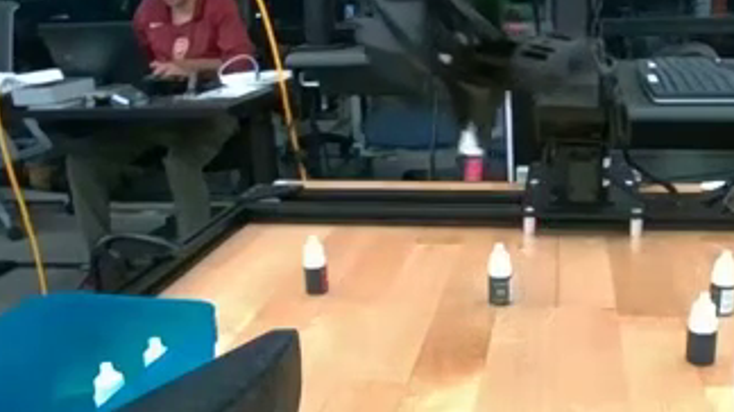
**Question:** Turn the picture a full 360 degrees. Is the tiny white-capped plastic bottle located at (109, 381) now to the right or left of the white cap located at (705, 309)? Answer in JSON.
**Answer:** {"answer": "left"}

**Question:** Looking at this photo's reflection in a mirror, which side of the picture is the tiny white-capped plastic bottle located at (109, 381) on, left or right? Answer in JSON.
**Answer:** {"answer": "right"}

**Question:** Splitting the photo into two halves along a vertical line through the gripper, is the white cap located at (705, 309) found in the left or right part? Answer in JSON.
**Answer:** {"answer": "right"}

